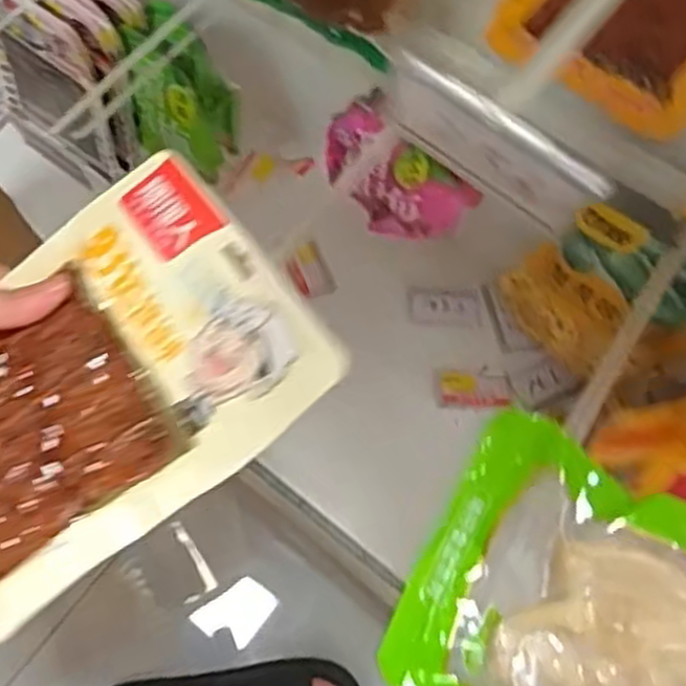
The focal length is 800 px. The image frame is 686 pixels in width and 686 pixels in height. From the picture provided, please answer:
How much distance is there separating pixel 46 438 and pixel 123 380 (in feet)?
0.148

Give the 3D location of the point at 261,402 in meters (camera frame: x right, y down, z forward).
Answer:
(-0.039, 0.026, 0.375)

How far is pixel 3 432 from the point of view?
0.382 m

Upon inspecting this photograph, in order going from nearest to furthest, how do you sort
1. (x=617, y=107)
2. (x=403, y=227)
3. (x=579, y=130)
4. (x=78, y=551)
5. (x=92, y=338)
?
(x=78, y=551), (x=92, y=338), (x=617, y=107), (x=579, y=130), (x=403, y=227)

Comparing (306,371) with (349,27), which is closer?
(306,371)

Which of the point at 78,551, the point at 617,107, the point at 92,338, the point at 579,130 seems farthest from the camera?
the point at 579,130

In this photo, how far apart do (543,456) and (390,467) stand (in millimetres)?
517

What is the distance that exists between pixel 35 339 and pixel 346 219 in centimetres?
59.4

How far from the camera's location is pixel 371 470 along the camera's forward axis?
91.2 centimetres

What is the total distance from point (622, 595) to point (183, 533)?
124.5 cm

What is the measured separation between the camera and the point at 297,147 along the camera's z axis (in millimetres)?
997

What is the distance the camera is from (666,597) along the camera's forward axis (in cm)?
38.2

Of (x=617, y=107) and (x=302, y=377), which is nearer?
(x=302, y=377)

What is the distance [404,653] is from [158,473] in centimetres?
15.2

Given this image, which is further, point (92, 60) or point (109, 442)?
point (92, 60)

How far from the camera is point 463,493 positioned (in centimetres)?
41.7

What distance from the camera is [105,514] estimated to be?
1.188 feet

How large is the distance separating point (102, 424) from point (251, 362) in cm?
7.8

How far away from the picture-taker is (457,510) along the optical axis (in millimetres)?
420

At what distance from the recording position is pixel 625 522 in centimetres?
38.9

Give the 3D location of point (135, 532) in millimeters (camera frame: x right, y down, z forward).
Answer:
(-94, 84, 363)

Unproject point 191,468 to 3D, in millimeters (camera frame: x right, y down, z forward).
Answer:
(-71, 56, 371)

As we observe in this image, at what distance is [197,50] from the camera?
2.259 feet
